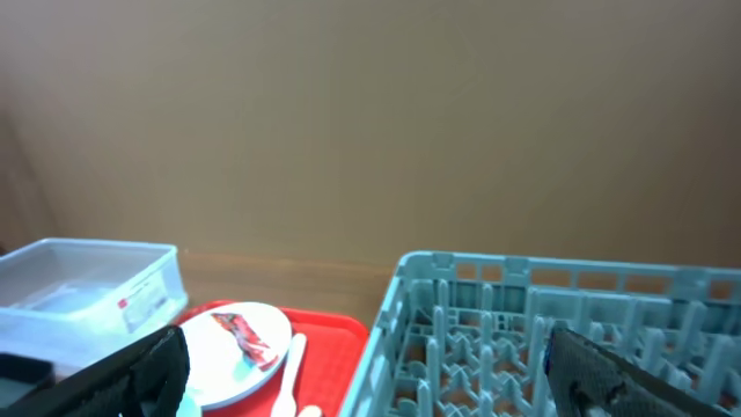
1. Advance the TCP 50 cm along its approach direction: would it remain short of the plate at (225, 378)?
nope
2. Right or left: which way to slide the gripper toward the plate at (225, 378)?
left
